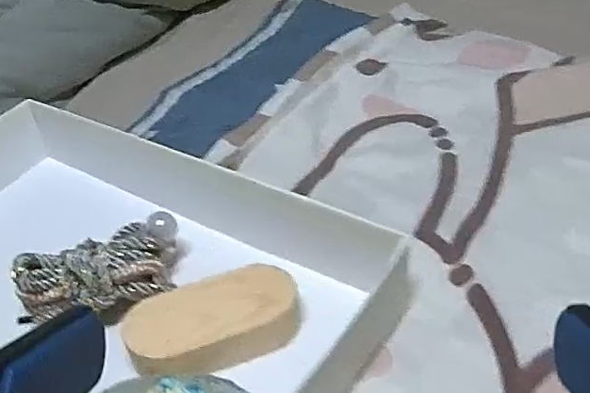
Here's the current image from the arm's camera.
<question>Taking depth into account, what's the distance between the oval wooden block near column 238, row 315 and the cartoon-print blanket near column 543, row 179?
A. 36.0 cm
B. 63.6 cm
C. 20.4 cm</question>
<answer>C. 20.4 cm</answer>
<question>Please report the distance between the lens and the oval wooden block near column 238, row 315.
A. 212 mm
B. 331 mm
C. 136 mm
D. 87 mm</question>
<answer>B. 331 mm</answer>
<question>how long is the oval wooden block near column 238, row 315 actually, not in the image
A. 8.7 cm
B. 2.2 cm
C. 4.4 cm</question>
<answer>A. 8.7 cm</answer>
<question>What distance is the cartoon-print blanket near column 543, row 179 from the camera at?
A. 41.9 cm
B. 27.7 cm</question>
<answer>A. 41.9 cm</answer>
